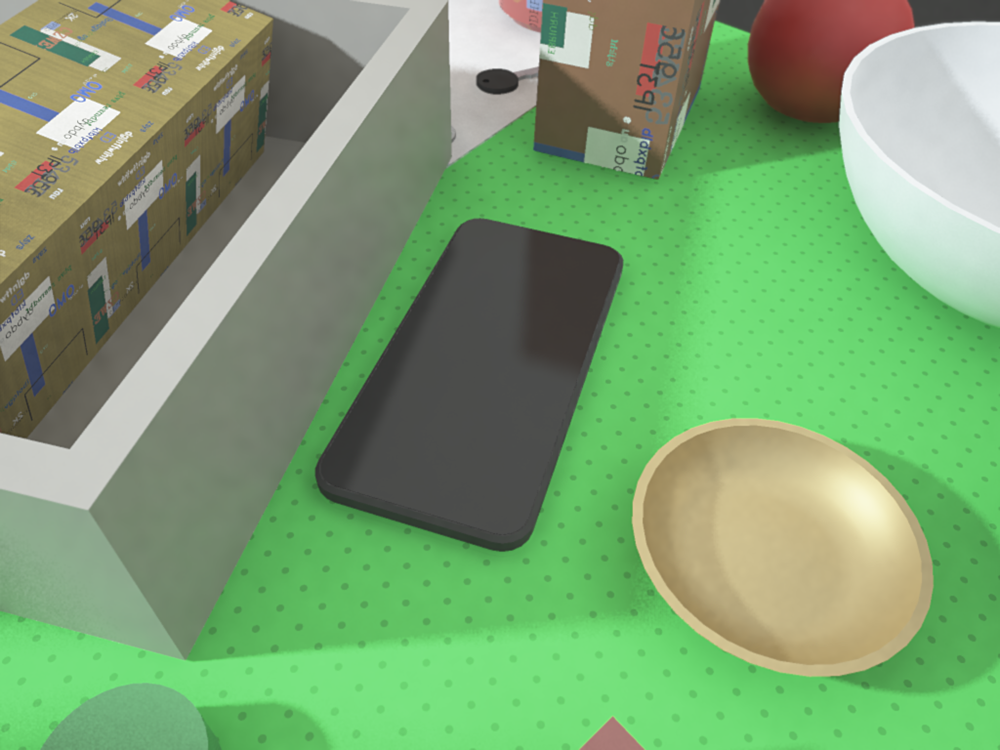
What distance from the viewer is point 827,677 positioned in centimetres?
22.1

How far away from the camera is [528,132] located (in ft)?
1.342

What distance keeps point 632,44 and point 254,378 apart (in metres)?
0.221

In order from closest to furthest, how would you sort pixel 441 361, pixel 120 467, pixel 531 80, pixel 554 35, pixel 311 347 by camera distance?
pixel 120 467, pixel 311 347, pixel 441 361, pixel 554 35, pixel 531 80

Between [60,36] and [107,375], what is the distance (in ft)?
0.404

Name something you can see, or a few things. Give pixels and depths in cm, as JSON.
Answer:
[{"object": "bowl", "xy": [782, 547], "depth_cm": 24.4}]

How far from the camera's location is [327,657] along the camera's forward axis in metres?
0.221

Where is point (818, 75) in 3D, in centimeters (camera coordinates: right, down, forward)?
(15.2, -14.2, 37.9)

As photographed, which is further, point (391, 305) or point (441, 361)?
point (391, 305)

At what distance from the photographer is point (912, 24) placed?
383 millimetres

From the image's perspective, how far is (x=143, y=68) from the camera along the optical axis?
0.289m

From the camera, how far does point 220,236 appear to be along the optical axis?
1.110 ft

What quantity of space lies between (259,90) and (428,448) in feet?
0.623

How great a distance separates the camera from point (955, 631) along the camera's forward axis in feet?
0.757

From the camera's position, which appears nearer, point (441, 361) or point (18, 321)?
point (18, 321)

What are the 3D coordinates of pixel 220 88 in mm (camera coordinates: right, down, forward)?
(-108, -110, 307)

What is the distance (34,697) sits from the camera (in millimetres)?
212

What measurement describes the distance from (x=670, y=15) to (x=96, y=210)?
0.231 metres
